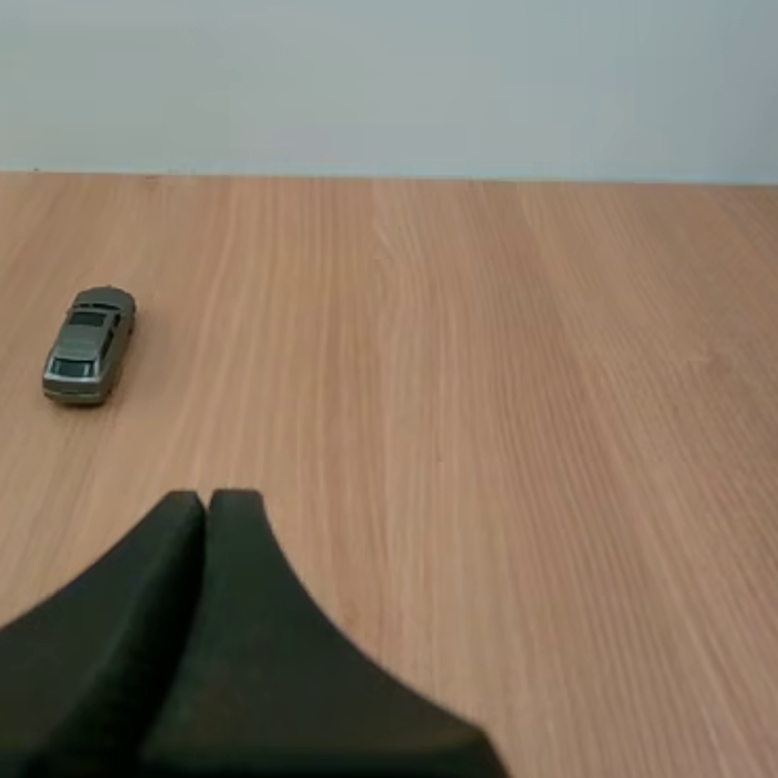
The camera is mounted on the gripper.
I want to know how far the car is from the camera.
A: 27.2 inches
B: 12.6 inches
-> B
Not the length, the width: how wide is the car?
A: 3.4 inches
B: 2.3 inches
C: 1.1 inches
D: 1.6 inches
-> C
